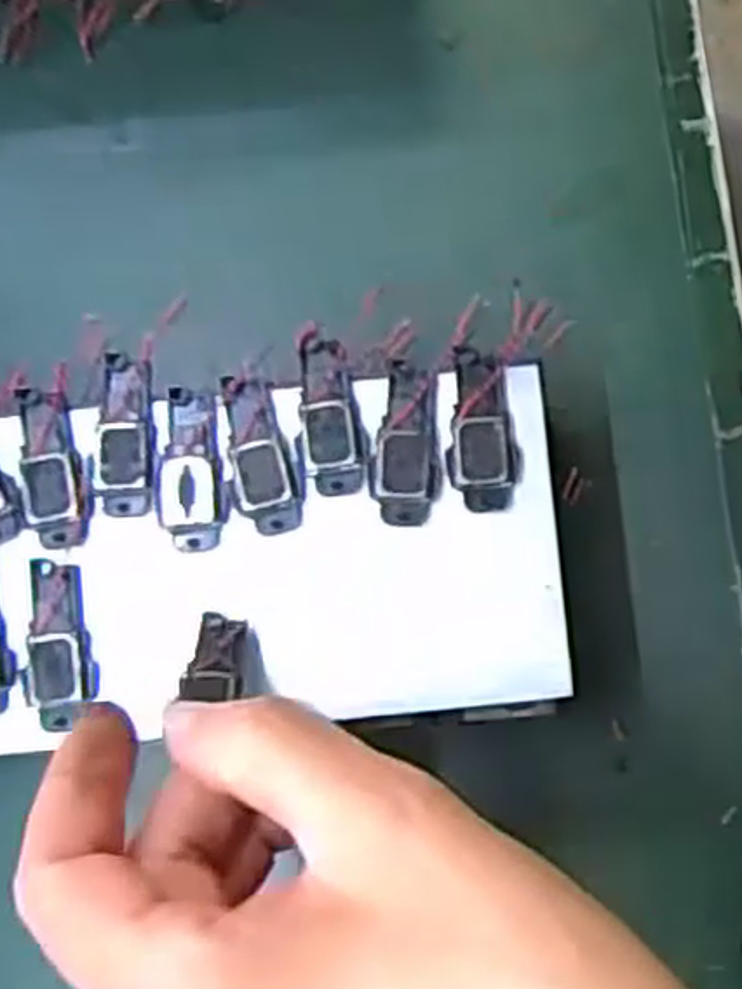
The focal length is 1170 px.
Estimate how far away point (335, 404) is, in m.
0.28
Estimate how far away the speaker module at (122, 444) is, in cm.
28.1
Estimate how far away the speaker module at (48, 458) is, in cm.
28.1
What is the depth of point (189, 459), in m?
0.28
